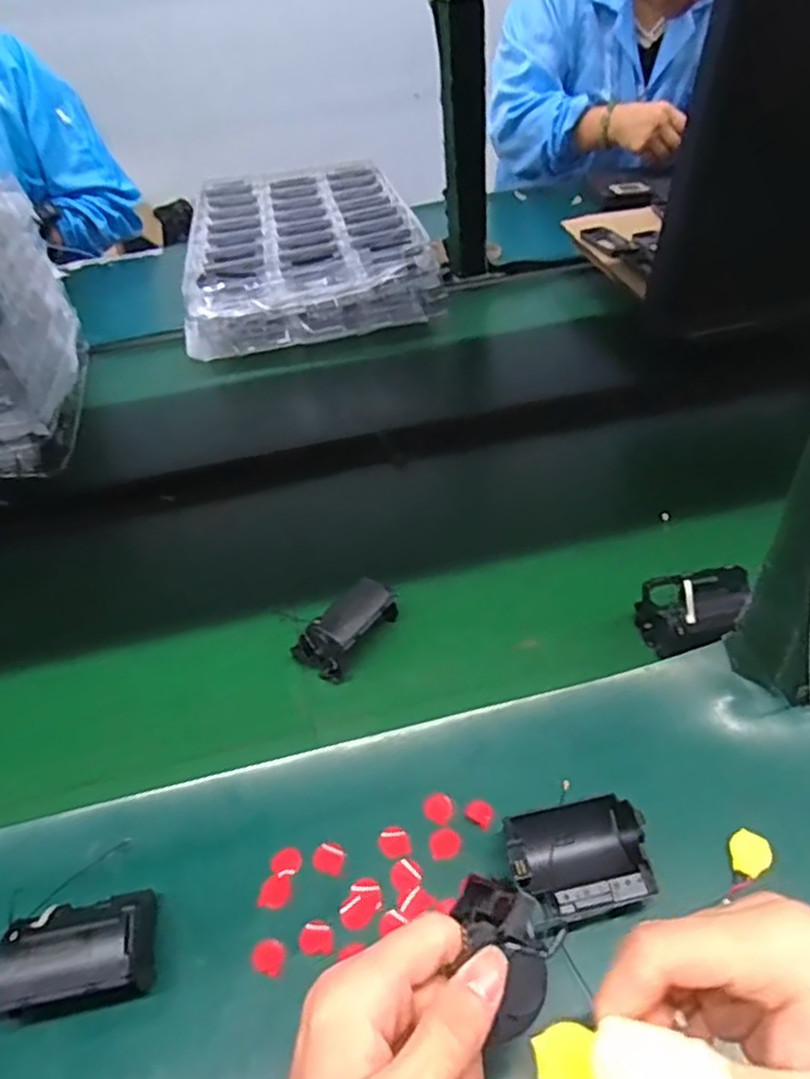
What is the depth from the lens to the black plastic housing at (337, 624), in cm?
50.2
